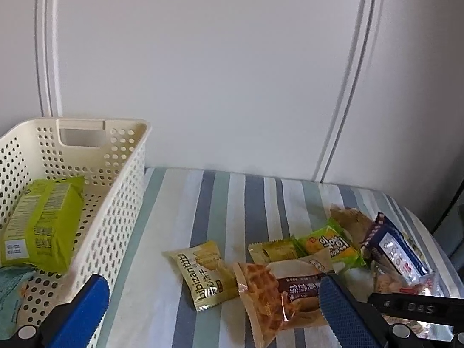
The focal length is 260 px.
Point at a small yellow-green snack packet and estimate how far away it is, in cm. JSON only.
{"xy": [205, 274], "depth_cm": 24.0}
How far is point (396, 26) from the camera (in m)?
0.24
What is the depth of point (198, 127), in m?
0.35
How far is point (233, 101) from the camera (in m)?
0.33
